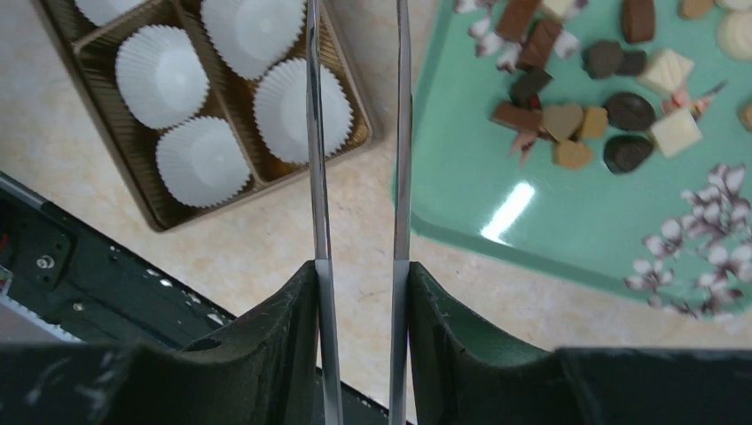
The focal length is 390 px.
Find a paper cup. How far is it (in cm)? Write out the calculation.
Location: (163, 81)
Edges: (138, 31), (181, 121)
Size in the image = sqrt((181 - 138)**2 + (121 - 31)**2) = 100 px
True size ~ 7.5 cm
Distance from the camera = focal length * true size / size in the image = 390 * 7.5 / 100 = 29.2 cm
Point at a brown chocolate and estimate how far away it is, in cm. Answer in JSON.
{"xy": [635, 27], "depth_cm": 26.3}
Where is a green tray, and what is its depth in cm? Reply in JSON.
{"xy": [546, 217], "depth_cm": 31.7}
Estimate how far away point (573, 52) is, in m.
0.288
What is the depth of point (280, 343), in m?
0.076
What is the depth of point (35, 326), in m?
0.403
